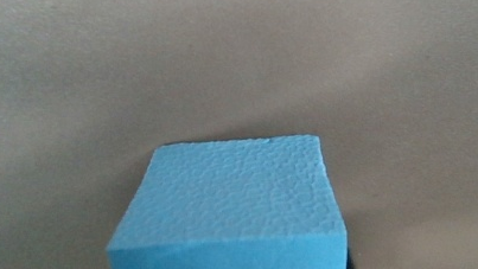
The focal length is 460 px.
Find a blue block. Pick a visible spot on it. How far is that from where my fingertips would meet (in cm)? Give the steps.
Where the fingertips would meet: pixel (243, 267), depth ≈ 16.4 cm
Blue block: pixel (227, 251), depth ≈ 11.4 cm
Forward = object depth - fingertip depth = 11.4 - 16.4 = -5.0 cm
Right of the fingertips ≈ -0.1 cm
Down from the fingertips ≈ -2.2 cm
Distance = √(forward² + right² + down²) = √((-5.0)² + (-0.1)² + (-2.2)²) = 5.5 cm
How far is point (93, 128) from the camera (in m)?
0.164
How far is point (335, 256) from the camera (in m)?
0.115
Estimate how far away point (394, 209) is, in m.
0.178
